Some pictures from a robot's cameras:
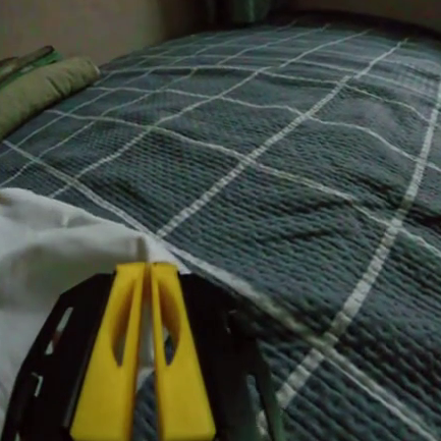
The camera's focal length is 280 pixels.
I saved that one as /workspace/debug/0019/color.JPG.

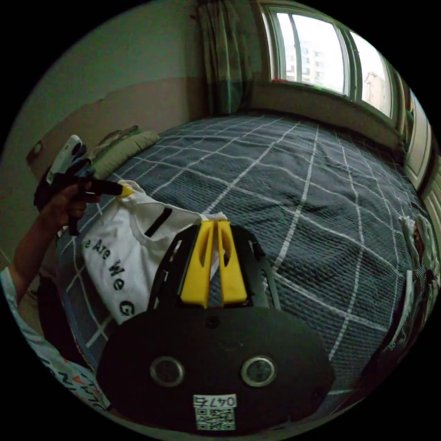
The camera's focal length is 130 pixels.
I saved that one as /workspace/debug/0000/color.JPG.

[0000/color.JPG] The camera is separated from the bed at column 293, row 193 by 39 centimeters.
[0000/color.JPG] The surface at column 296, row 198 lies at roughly 37 centimeters from the camera.
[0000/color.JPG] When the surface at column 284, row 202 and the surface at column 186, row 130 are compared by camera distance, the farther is the surface at column 186, row 130.
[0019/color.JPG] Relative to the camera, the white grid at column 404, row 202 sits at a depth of 37 centimeters.
